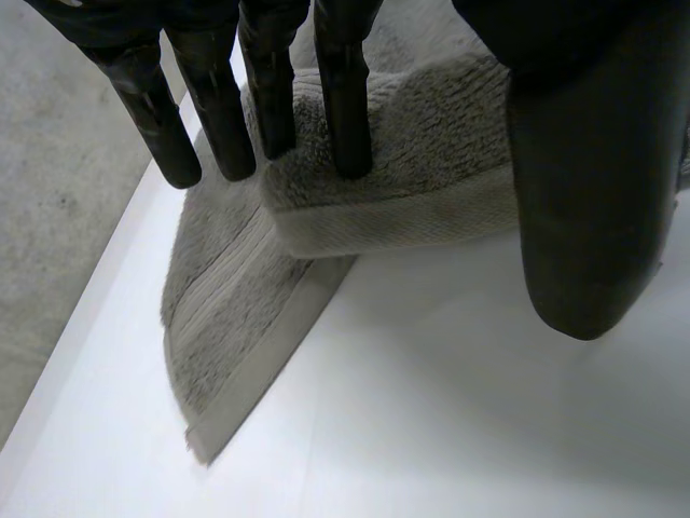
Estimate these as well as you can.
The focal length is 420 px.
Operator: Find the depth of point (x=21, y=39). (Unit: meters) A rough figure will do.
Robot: 0.62 m.
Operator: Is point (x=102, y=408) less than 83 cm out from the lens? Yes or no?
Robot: Yes.
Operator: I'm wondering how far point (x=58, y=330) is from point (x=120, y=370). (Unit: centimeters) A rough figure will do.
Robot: 27 cm.
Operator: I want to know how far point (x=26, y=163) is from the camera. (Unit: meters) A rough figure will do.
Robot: 0.58 m.
